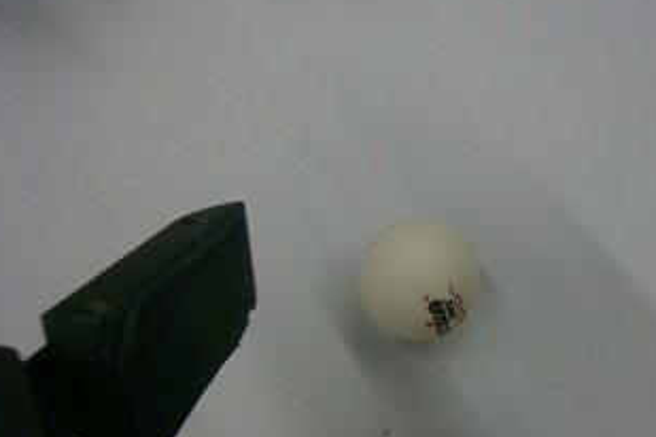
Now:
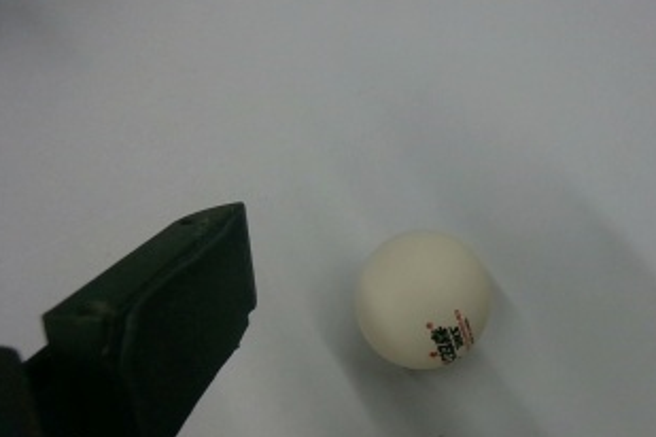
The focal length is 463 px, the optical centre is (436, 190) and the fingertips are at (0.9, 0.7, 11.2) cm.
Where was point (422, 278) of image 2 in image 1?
[419, 257]
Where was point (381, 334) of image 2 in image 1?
[381, 308]
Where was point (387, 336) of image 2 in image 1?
[387, 310]
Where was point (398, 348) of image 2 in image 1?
[396, 321]
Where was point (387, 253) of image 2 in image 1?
[387, 237]
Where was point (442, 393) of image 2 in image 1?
[437, 362]
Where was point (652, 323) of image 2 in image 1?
[631, 311]
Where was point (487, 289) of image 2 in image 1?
[476, 269]
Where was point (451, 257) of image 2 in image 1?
[444, 240]
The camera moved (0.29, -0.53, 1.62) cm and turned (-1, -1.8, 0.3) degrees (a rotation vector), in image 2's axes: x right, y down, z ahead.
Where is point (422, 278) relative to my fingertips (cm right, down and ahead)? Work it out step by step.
Match in image 1: (419, 257)
Lens distortion: small
With the camera's turn undone = (419, 257) rotated by (1, 1.8, -0.3) degrees = (434, 249)
Disparity in y = 249 - 278 = -29 px
Pixels from centre = 249 - 190 = 59 px
Depth = (focal length * move down - pixels from centre * move ahead) / disparity = (463 * (-0.53) - 59 * 1.62) / (-29) = (-245.39 - 95.58) / (-29) = -340.97 / (-29) = 11.8 cm
Right of the camera = (x - centre x) * depth / focal length = (422 - 436) * 11.8 / 463 = -0.4 cm
Down from the camera = (y - centre y) * depth / focal length = (278 - 190) * 11.8 / 463 = 2.2 cm
Offset = (right, down, depth) - fingertips = (-0.4, 2.2, 11.8) - (0.9, 0.7, 11.2) = (-1.3, 1.5, 0.6) cm
Between the fingers? maybe
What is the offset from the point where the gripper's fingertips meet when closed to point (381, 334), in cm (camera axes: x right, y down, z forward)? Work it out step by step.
Match in image 1: (381, 308)
Lens distortion: small
With the camera's turn undone = (381, 308) rotated by (1, 1.8, -0.3) degrees = (396, 299)
Disparity in y = 299 - 334 = -35 px
Pixels from centre = 299 - 190 = 109 px
Depth = (focal length * move down - pixels from centre * move ahead) / disparity = (463 * (-0.53) - 109 * 1.62) / (-35) = (-245.39 - 176.58) / (-35) = -421.97 / (-35) = 12.1 cm
Right of the camera = (x - centre x) * depth / focal length = (381 - 436) * 12.1 / 463 = -1.4 cm
Down from the camera = (y - centre y) * depth / focal length = (334 - 190) * 12.1 / 463 = 3.8 cm
Offset = (right, down, depth) - fingertips = (-1.4, 3.8, 12.1) - (0.9, 0.7, 11.2) = (-2.3, 3.1, 0.9) cm
Between the fingers? no
